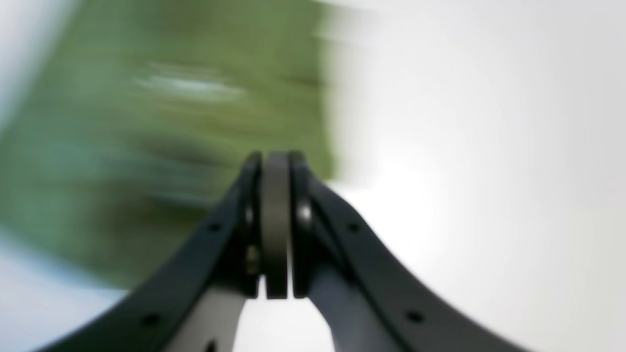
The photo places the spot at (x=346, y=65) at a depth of 28.0 centimeters.
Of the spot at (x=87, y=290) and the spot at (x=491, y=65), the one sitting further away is the spot at (x=491, y=65).
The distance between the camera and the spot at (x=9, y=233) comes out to 23.1 centimeters.
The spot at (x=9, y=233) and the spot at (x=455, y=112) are 35.3 centimeters apart.
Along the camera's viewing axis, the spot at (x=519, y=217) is 29.8 centimeters out.
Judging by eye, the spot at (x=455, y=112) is 29.3 centimeters from the camera.
